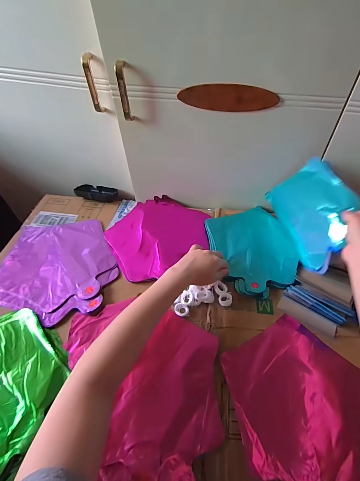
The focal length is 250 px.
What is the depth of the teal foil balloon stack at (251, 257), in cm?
59.6
